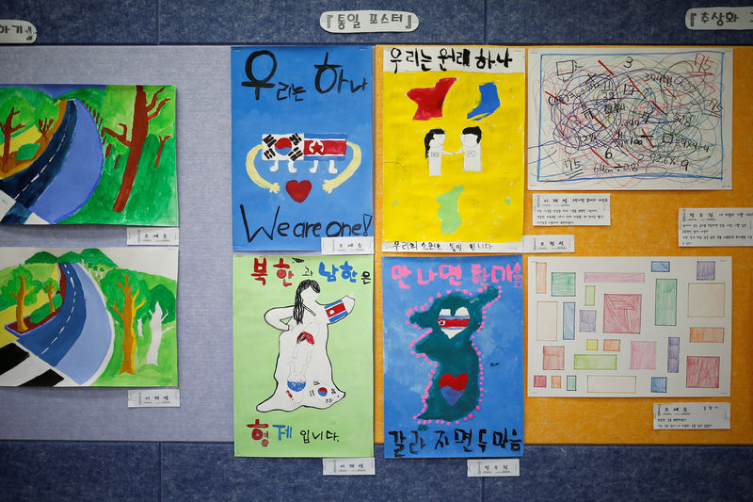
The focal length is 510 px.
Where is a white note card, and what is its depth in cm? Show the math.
Pixel: (691, 415)
Endpoints: (653, 416), (728, 415)
Apparent span = √((728 - 653)² + (416 - 415)²) = 75 px
True span ≈ 14.9 cm
Distance from the camera = focal length × true span / apparent span = 510 × 14.9 / 75 = 101.3 cm
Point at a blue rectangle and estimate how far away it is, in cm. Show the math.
Pixel: (281, 160)
Endpoints: (295, 249), (304, 47)
Apparent span = √((304 - 295)² + (249 - 47)²) = 202 px
True span ≈ 38.9 cm
Distance from the camera = focal length × true span / apparent span = 510 × 38.9 / 202 = 98.2 cm
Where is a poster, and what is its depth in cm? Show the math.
Pixel: (630, 119)
Endpoints: (528, 119), (731, 119)
Apparent span = 731 - 528 = 203 px
True span ≈ 39.4 cm
Distance from the camera = focal length × true span / apparent span = 510 × 39.4 / 203 = 99.0 cm
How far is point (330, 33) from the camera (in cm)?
98.4
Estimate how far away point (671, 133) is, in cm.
98.2
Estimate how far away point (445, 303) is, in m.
0.990
